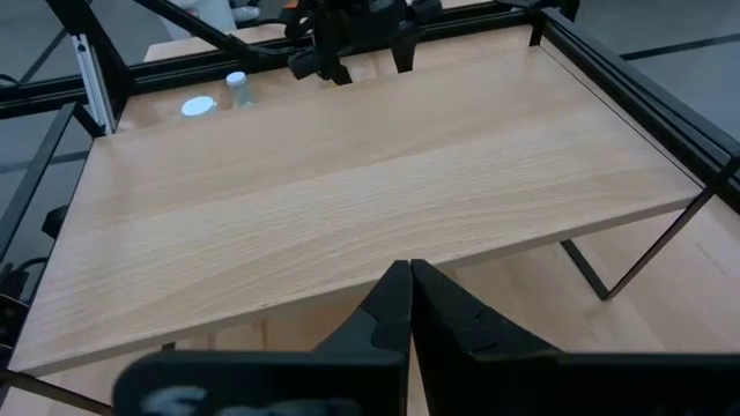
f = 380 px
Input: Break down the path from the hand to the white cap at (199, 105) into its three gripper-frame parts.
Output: left: 0.214 meters, up: 0.016 meters, forward: 0.359 meters
